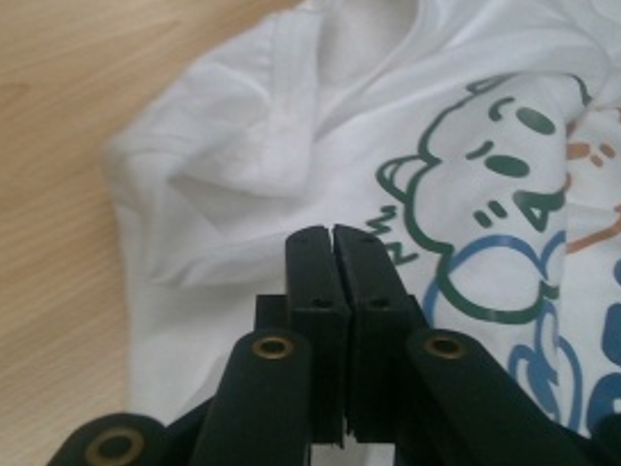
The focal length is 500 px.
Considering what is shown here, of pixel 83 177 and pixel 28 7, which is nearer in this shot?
pixel 83 177

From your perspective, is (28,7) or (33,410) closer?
(33,410)

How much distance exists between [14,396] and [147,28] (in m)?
0.159

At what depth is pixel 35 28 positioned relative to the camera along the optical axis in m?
0.202

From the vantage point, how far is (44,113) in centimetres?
18.2

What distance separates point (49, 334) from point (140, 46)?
12.8 centimetres

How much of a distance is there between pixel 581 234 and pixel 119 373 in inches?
6.94

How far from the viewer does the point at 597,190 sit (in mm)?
207

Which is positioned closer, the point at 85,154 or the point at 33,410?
the point at 33,410

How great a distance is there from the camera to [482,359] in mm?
69

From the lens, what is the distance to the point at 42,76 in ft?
0.625

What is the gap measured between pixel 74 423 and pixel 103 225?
0.065 metres

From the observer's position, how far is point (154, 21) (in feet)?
0.716

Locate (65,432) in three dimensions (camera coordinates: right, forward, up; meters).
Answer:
(-0.068, 0.132, -0.055)

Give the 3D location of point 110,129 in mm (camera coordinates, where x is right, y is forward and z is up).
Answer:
(-76, 185, 40)

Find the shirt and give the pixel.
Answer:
(478, 138)

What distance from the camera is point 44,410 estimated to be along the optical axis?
133 millimetres

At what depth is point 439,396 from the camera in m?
0.062
